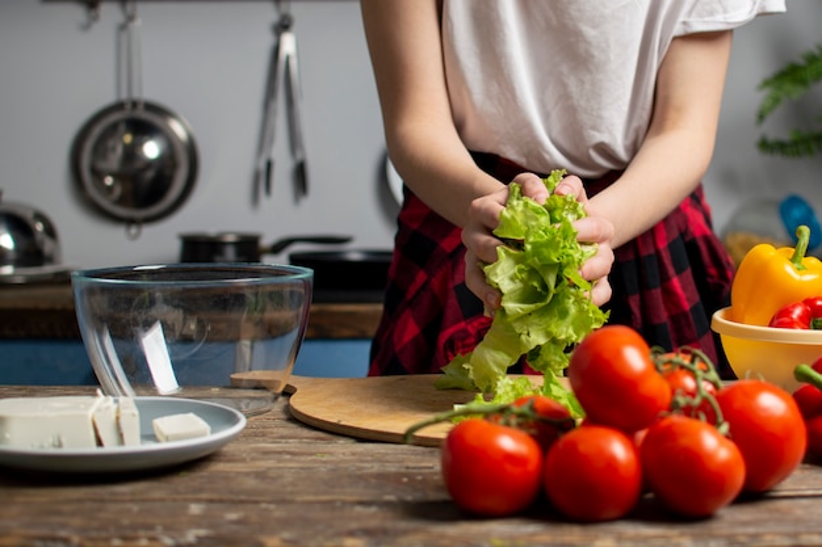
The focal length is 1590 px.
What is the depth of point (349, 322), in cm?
207.7
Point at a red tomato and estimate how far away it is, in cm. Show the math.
Location: (763, 430)
Endpoints: (746, 379), (780, 482)
Size in the image = sqrt((780 - 746)**2 + (482 - 379)**2) = 108 px
True size ~ 7.5 cm
Distance from the camera = focal length * true size / size in the image = 1590 * 7.5 / 108 = 110.4 cm
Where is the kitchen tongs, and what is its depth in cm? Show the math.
Location: (293, 100)
Endpoints: (269, 194), (285, 11)
Size in the image = sqrt((285 - 269)**2 + (194 - 11)**2) = 184 px
True size ~ 28.7 cm
Distance from the camera = focal length * true size / size in the image = 1590 * 28.7 / 184 = 248.0 cm
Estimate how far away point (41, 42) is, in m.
2.46
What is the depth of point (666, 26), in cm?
153.1
